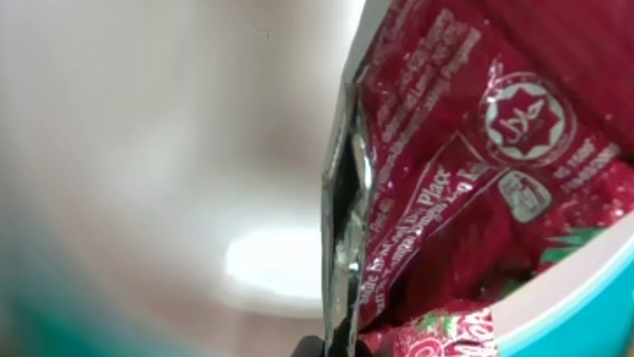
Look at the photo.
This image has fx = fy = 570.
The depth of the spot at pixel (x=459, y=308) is 0.092 metres.
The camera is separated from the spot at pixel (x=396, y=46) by 0.079 metres.
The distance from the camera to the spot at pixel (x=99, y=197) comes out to 0.153 metres.
